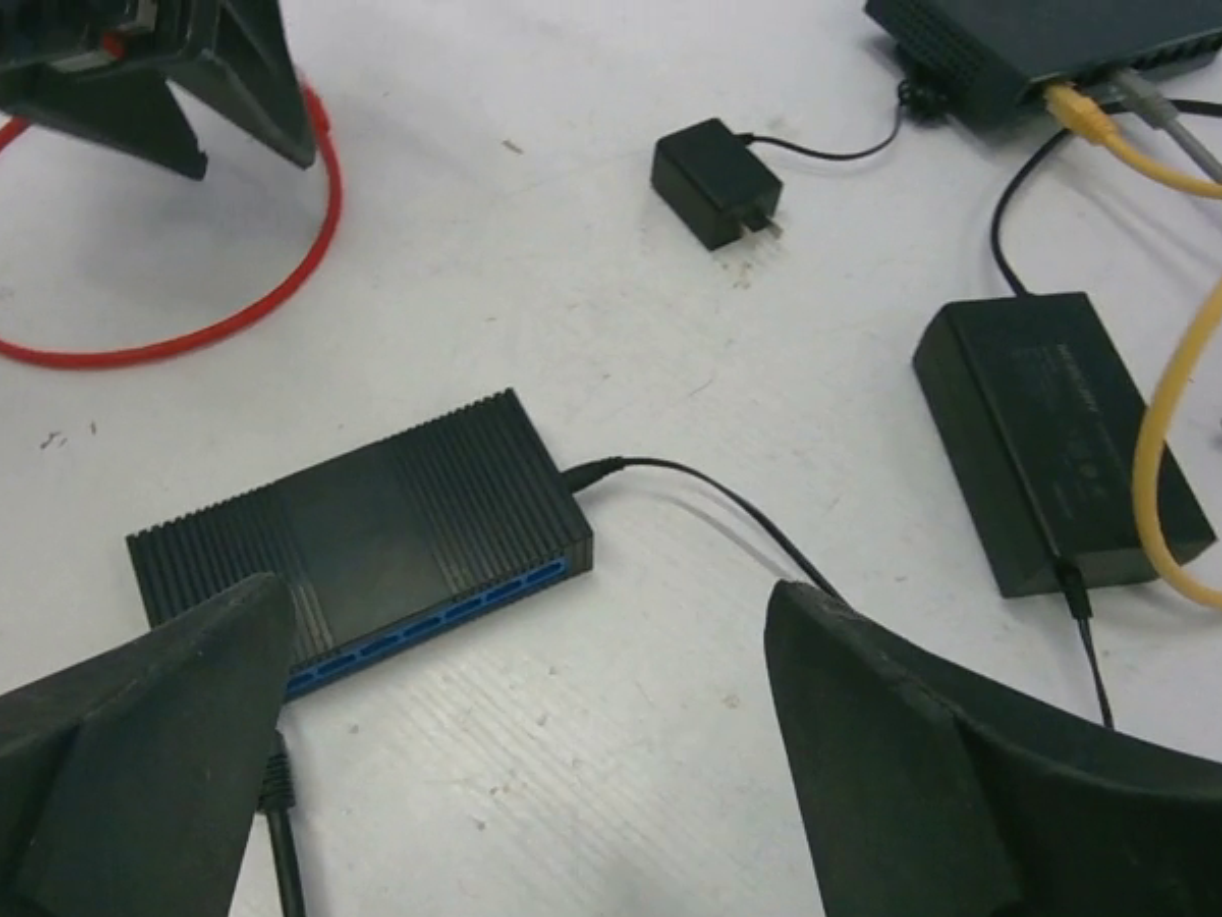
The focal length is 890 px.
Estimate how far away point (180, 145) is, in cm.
37.1
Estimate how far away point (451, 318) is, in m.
0.365
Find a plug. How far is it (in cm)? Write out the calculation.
Pixel: (715, 184)
Edges: (671, 135), (758, 232)
Size in pixels = sqrt((758 - 671)**2 + (232 - 135)**2) = 130 px
True size ~ 5.6 cm
Distance from the camera = focal length * true size / size in pixels = 890 * 5.6 / 130 = 38.3 cm
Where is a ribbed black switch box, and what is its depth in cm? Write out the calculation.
Pixel: (428, 528)
Edges: (326, 460), (398, 648)
Size in pixels = sqrt((398 - 326)**2 + (648 - 460)**2) = 201 px
True size ~ 6.8 cm
Distance from the camera = focal length * true size / size in pixels = 890 * 6.8 / 201 = 30.1 cm
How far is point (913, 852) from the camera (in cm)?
9.3
